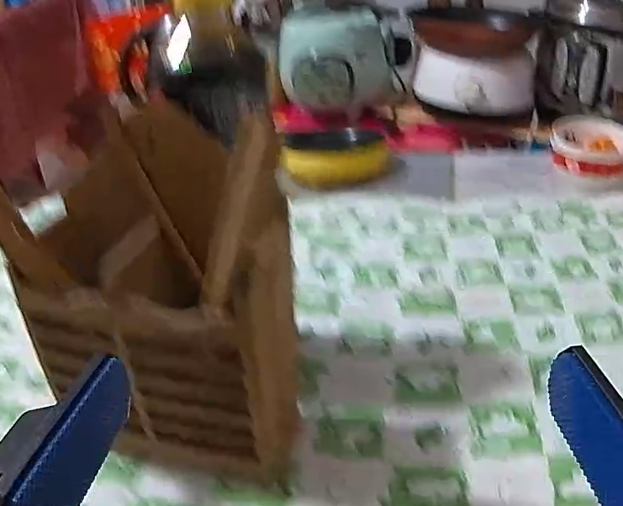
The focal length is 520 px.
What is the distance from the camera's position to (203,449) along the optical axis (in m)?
0.270

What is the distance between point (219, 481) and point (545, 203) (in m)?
0.473

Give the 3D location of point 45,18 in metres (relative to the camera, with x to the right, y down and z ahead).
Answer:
(-1.058, -0.887, 1.685)

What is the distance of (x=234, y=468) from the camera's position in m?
0.271

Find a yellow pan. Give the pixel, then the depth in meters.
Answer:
[335,159], 0.664 meters

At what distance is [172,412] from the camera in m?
0.261

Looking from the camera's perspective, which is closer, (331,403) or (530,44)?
(331,403)

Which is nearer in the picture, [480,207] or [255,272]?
[255,272]

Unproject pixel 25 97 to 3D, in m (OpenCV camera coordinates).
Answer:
(-1.085, -0.557, 1.673)

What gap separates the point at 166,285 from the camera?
27.6 cm

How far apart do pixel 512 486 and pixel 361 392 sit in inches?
4.75

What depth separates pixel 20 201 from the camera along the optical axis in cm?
185.1

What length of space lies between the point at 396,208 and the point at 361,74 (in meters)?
0.403

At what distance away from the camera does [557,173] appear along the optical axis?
62.0cm

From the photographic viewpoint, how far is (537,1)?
1882mm

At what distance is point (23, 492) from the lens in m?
0.068

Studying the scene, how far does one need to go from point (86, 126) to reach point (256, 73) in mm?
2131

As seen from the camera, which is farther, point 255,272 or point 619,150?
point 619,150
